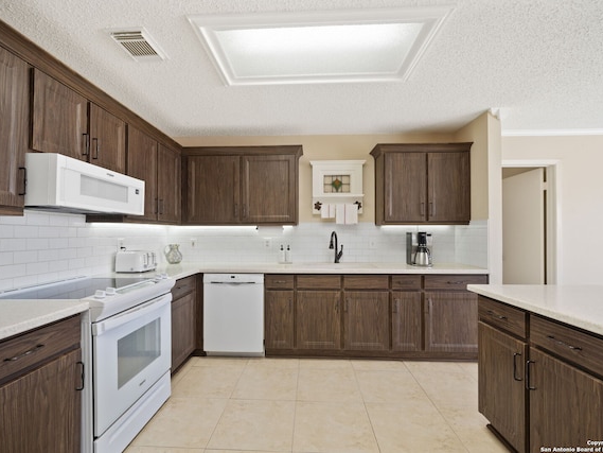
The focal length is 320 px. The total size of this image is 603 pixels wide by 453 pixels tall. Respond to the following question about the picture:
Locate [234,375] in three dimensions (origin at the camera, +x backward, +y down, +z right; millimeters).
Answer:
(-2858, 1350, -611)

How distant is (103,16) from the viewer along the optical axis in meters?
1.71

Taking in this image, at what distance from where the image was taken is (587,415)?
126 cm

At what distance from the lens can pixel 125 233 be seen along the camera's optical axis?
3084 millimetres

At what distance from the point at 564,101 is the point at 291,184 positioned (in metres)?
2.66

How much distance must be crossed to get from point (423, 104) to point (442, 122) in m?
0.64

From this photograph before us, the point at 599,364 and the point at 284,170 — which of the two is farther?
the point at 284,170

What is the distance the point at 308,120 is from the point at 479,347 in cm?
254

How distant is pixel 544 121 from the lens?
3.46m

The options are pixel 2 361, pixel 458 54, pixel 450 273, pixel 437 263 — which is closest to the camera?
pixel 2 361

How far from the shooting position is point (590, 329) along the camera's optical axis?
1.21 m

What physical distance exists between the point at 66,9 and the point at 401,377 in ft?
11.5

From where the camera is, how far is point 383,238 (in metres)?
3.85

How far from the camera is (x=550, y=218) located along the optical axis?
3.84 metres

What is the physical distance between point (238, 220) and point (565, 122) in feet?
12.2

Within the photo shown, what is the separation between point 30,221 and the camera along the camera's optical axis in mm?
2016

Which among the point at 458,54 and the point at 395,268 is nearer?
the point at 458,54

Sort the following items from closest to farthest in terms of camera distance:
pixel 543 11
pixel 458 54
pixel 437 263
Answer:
1. pixel 543 11
2. pixel 458 54
3. pixel 437 263

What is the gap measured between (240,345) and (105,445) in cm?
165

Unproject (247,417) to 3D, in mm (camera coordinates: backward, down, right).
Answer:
(-2190, 1329, -380)

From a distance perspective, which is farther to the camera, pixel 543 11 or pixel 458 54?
pixel 458 54

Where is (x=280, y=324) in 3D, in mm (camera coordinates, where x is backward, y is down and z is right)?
(-3252, 1005, -223)

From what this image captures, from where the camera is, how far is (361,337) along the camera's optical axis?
323cm
